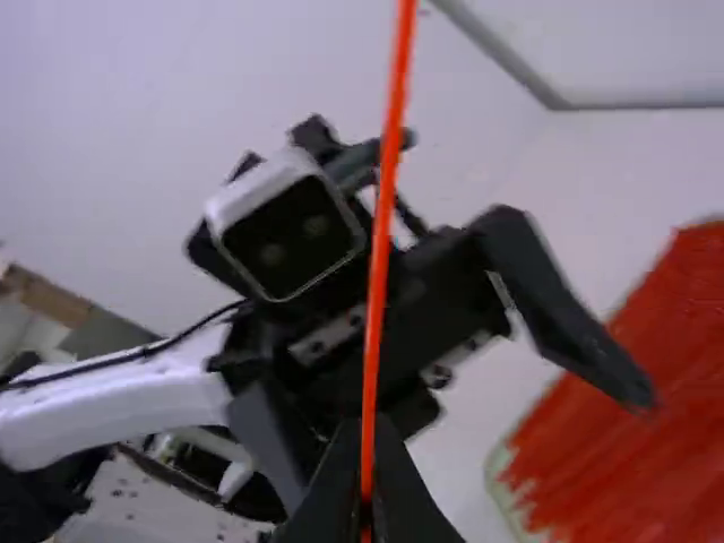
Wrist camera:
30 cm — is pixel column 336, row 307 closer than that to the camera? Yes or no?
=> Yes
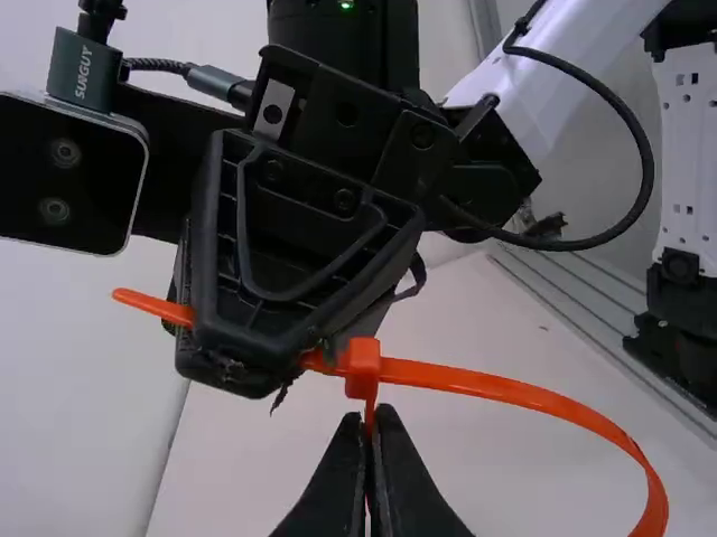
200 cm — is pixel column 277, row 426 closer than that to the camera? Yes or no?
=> Yes
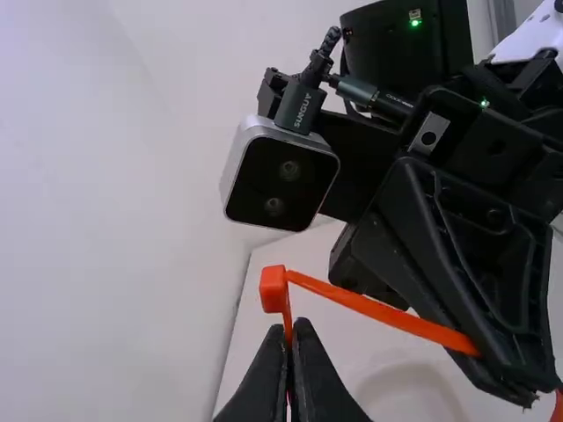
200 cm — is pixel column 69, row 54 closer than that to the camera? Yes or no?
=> Yes
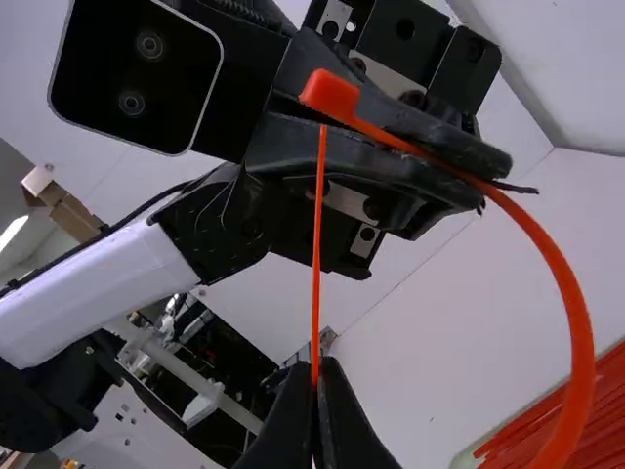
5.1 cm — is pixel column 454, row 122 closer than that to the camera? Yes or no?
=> No
